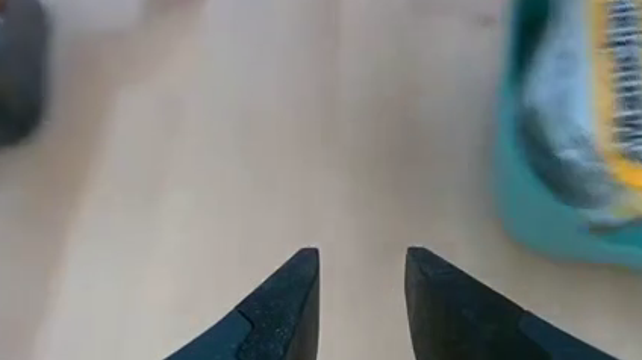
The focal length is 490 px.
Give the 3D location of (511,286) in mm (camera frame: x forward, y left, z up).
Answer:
(236, -91, -51)

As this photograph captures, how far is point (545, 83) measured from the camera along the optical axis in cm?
18.8

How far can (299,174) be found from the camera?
272 mm

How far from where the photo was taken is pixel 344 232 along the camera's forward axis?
25.5 cm

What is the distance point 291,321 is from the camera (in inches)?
2.76

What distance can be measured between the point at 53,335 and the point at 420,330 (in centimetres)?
22.1

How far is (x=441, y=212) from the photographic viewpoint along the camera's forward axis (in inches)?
10.03

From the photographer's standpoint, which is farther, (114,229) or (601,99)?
(114,229)

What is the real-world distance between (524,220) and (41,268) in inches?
9.70

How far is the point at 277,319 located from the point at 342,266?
0.587 feet

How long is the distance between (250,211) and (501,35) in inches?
7.31

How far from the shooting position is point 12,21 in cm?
28.6

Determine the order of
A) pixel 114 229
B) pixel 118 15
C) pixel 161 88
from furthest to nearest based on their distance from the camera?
1. pixel 118 15
2. pixel 161 88
3. pixel 114 229

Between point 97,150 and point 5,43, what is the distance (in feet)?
0.253

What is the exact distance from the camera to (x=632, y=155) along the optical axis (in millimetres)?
157

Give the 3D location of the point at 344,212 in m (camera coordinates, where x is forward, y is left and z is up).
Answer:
(0.259, -0.012, -0.017)

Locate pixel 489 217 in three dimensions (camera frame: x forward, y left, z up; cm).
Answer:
(25.2, -8.6, -1.9)

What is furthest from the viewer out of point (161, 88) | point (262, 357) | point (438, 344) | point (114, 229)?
point (161, 88)

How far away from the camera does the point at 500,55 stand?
0.295m

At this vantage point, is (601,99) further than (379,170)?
No

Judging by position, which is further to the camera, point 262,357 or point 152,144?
point 152,144

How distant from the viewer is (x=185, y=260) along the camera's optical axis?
0.256 meters
